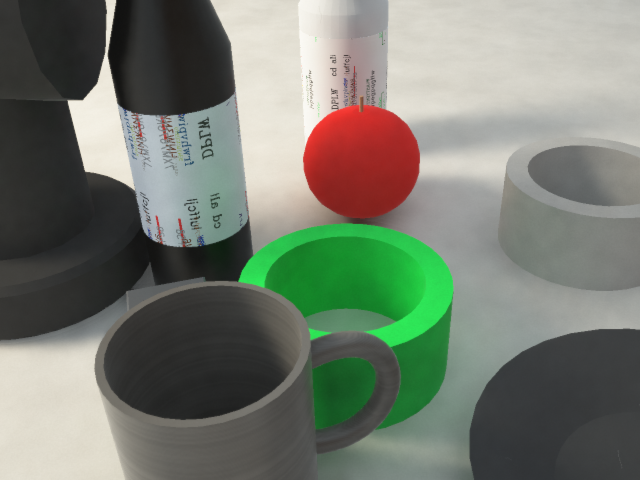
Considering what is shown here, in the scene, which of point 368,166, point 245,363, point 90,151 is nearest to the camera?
point 245,363

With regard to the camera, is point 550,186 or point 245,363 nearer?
point 245,363

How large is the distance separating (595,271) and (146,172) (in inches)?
9.78

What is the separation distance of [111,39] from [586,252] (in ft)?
0.885

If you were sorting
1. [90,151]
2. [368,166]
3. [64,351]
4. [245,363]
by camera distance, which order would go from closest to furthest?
[245,363] < [64,351] < [368,166] < [90,151]

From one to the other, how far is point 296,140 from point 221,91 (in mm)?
236

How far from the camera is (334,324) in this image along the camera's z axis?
0.372m

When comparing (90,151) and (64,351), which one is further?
(90,151)

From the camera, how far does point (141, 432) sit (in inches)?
8.35

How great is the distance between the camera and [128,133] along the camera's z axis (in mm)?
343

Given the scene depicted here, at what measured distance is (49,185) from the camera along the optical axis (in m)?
0.365

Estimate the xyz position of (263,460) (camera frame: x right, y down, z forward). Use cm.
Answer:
(-1.8, 7.2, 22.4)

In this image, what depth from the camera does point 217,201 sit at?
1.178 ft

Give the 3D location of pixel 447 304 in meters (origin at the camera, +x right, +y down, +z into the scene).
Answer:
(0.057, 0.029, 0.307)

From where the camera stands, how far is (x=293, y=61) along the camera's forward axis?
0.735 meters

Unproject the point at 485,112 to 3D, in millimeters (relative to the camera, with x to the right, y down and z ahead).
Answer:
(145, -112, 604)

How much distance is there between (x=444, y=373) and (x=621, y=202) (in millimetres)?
193

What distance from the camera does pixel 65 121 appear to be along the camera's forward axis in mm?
369

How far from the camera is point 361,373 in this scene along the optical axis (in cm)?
28.9

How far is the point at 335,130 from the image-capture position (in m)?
0.426

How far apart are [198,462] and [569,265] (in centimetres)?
25.2

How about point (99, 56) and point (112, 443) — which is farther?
point (99, 56)

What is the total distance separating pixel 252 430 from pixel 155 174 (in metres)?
0.172
